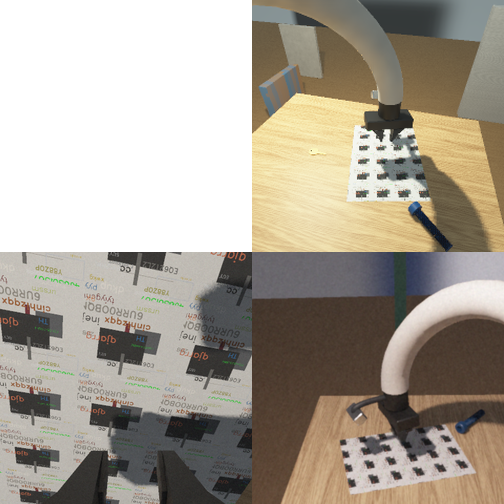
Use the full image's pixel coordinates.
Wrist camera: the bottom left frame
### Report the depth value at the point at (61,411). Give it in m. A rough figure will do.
0.18 meters

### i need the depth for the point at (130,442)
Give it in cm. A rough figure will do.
20 centimeters

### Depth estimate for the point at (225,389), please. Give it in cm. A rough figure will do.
16 centimeters

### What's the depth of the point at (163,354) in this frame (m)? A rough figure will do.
0.15 meters

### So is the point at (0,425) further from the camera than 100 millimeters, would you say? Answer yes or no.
yes

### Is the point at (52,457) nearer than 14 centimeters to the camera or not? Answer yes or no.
no

